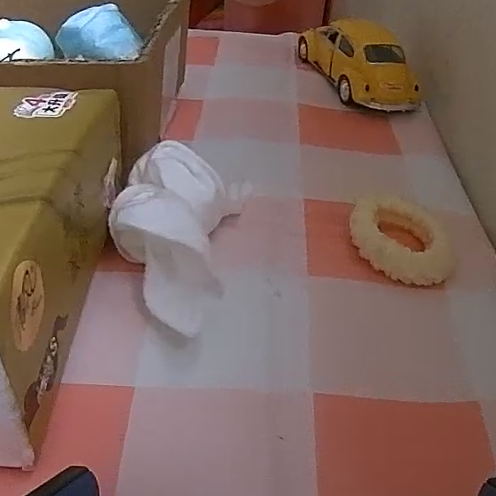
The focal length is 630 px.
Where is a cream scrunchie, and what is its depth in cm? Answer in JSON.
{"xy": [434, 263], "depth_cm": 23.8}
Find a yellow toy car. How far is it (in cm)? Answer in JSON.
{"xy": [359, 55], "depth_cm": 35.1}
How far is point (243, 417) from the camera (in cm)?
18.7
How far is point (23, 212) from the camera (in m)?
0.154
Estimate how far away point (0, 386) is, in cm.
13.9
